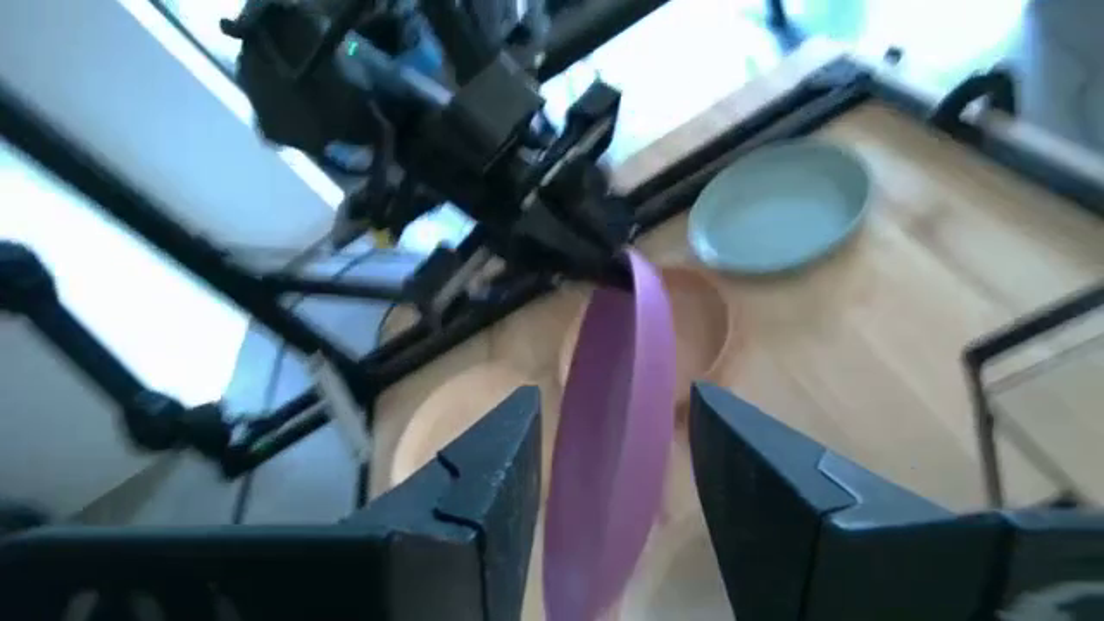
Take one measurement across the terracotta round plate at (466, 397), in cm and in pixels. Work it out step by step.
Actual size ≈ 16.3 cm
Edges: (395, 454), (505, 366)
Size in the image = √((505 − 395)² + (454 − 366)²) = 141 px
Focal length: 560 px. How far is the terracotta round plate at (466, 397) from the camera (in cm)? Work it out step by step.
Distance = focal length × actual size ÷ size in the image = 560 × 16.3 ÷ 141 = 64.7 cm
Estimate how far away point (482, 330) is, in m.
0.743
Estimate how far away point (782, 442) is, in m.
0.077
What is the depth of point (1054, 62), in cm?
162.5
